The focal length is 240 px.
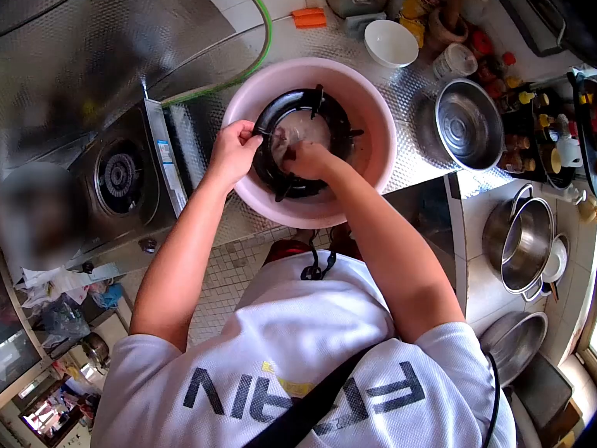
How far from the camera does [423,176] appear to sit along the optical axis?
0.518 metres

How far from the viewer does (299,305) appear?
0.282 meters

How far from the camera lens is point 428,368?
0.548ft

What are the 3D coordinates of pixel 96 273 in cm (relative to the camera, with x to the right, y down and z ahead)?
(-81.0, 20.1, 69.2)

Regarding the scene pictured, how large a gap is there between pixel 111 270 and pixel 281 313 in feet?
2.624

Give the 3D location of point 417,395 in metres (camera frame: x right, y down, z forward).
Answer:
(0.104, 0.142, 0.142)

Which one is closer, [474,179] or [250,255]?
[474,179]

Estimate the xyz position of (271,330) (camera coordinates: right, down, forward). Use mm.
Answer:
(-29, 123, 255)

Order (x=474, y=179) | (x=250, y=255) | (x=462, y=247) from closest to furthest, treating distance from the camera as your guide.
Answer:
(x=474, y=179)
(x=462, y=247)
(x=250, y=255)

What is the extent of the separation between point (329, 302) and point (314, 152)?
237 millimetres

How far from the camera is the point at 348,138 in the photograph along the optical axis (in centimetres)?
47.1

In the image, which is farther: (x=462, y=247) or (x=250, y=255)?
(x=250, y=255)

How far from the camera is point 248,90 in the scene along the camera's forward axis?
39.2 cm

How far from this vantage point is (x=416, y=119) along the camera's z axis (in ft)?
1.619

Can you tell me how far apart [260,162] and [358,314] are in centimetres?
32.2

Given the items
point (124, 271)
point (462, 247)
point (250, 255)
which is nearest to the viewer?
point (462, 247)

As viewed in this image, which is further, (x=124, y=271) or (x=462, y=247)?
(x=124, y=271)

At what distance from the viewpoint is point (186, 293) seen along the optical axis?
11.92 inches

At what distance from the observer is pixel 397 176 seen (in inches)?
20.70

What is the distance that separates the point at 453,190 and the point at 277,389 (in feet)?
2.045

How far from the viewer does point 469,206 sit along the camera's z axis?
1.717 feet

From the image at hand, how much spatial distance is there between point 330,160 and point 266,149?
5.25 inches

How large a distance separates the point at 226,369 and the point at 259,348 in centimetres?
4.2
